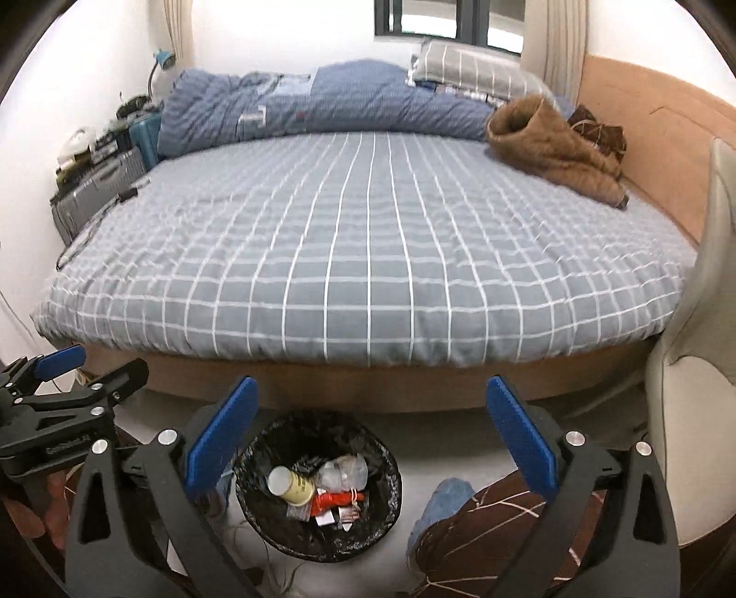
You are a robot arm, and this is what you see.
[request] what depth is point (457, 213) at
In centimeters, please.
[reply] 47.1 centimeters or so.
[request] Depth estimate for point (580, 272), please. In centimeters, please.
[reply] 34.7 centimeters from the camera.
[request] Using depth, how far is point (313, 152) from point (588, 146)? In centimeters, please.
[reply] roughly 86.0 centimeters
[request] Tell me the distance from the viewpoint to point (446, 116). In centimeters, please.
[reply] 87.9 centimeters.
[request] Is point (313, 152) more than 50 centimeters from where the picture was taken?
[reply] Yes.
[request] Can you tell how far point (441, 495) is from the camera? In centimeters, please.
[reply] The camera is 53.8 centimeters from point (441, 495).
